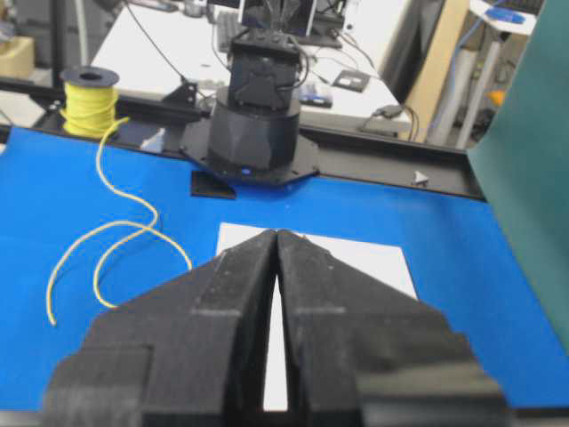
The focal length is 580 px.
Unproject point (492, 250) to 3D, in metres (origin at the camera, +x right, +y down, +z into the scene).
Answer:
(0.248, 0.034, 0.678)

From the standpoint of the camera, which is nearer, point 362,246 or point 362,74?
point 362,246

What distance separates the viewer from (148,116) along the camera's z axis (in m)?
0.86

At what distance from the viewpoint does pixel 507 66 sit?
289.8 cm

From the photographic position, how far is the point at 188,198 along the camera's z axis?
679 mm

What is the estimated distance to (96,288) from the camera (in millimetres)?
502

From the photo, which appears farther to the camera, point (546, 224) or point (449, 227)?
point (449, 227)

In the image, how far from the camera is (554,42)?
0.56 m

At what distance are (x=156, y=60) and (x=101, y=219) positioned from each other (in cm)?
65.5

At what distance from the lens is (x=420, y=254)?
64.7cm

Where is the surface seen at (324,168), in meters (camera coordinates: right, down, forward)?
(0.062, -0.075, 0.816)

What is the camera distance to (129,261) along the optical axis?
54.9cm

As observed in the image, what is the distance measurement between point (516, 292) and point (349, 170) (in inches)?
11.96

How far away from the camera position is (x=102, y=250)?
0.56m

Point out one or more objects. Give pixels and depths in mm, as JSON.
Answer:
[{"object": "yellow solder spool", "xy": [90, 100], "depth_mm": 730}]

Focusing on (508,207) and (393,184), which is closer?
(508,207)

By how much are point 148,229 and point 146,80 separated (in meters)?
0.55

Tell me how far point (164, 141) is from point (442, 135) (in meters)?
2.05
